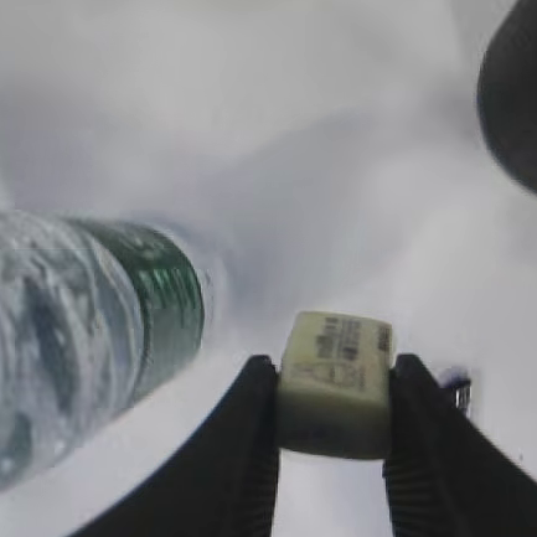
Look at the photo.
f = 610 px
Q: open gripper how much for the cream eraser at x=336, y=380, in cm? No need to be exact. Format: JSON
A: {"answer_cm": 2}
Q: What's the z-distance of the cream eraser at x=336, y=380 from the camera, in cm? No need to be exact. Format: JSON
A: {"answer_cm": 11}
